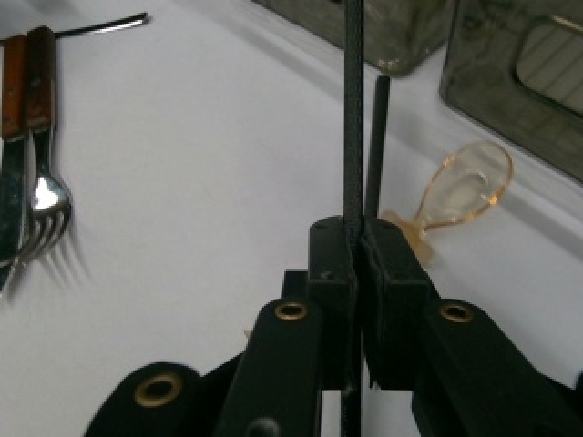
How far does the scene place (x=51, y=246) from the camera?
203mm

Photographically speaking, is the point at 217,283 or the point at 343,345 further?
the point at 217,283

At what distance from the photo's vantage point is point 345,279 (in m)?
0.075

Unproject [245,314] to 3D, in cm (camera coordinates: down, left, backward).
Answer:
(4.0, 1.9, -16.5)

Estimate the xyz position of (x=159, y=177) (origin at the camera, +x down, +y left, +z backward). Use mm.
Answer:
(-21, 69, -211)

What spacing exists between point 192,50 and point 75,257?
0.147 meters

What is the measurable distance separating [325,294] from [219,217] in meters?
0.124

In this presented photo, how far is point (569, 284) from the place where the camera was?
5.70 inches

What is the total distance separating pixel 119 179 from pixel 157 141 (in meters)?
0.029

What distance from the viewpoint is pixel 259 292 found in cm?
16.9

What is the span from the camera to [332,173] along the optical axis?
19.0cm

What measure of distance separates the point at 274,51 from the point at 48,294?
178mm

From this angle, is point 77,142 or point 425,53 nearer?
point 425,53

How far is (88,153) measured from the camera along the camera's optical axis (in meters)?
0.230

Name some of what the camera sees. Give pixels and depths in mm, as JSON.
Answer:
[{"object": "tabletop", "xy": [201, 182], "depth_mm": 203}]

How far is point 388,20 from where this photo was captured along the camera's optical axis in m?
0.187

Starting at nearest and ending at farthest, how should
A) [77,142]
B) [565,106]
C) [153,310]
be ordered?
[565,106]
[153,310]
[77,142]

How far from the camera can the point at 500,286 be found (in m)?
0.150
